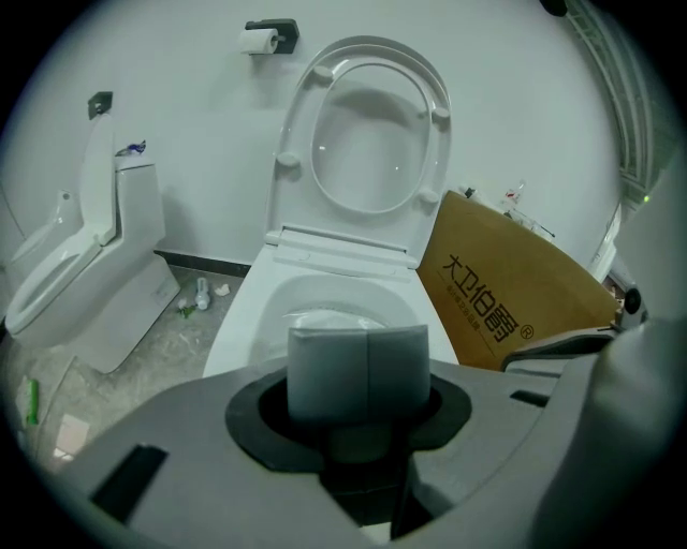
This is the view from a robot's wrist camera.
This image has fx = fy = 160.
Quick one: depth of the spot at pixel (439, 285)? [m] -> 0.577 metres
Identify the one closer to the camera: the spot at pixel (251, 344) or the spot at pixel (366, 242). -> the spot at pixel (251, 344)
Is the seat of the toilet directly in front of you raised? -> Yes, the seat of the toilet in front of you is raised.
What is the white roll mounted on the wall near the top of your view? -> It is a roll of toilet paper.
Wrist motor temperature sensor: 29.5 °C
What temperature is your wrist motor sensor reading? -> My wrist motor sensor reads 29.5 °C.
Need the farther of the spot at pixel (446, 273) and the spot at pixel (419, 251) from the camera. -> the spot at pixel (446, 273)
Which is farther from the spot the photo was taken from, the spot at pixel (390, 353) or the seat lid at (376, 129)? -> the seat lid at (376, 129)
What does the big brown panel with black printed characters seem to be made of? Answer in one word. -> Cardboard
